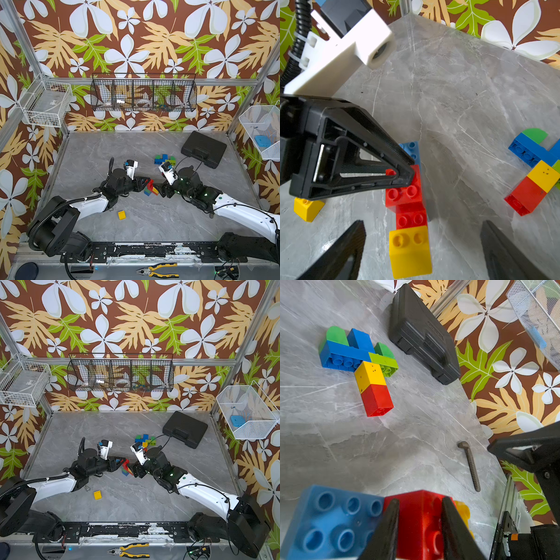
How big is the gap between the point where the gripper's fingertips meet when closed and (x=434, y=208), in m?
0.169

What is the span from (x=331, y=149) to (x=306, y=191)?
0.109 ft

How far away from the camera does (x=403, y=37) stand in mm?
543

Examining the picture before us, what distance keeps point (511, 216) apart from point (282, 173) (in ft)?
0.911

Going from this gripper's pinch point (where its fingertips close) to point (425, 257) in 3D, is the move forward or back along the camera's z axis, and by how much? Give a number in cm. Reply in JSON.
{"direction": "forward", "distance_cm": 2.5}

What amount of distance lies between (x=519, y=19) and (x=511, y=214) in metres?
0.469

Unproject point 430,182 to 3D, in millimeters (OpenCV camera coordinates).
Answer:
(19, 69, 276)

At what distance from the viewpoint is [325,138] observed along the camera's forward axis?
10.9cm

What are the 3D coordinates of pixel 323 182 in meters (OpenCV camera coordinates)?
(-0.072, 0.030, 0.118)

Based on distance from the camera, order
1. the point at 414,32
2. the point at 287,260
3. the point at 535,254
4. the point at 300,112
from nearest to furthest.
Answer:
the point at 300,112 < the point at 535,254 < the point at 287,260 < the point at 414,32

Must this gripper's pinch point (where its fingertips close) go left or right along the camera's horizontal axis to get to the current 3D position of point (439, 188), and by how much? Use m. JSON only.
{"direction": "right", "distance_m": 0.032}

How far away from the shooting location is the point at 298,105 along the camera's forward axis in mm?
107

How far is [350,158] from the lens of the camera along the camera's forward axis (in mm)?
164

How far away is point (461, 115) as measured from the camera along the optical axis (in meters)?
0.345

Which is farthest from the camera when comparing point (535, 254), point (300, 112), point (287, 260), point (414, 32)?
point (414, 32)

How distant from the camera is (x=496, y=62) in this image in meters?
0.427

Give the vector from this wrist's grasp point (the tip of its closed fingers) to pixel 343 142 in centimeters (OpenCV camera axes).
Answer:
(-6.0, -4.9, 2.5)

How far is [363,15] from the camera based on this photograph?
111mm

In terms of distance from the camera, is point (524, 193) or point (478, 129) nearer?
point (524, 193)

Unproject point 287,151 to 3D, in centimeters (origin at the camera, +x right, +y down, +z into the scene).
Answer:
(-8.0, 0.6, 9.7)

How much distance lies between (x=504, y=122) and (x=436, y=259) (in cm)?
26.3

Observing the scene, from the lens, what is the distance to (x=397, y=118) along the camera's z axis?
1.173ft

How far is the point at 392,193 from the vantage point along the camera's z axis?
13.7 centimetres

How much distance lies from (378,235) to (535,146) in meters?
0.284

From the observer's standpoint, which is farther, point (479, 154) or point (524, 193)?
point (479, 154)

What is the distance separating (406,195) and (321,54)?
12.6 centimetres
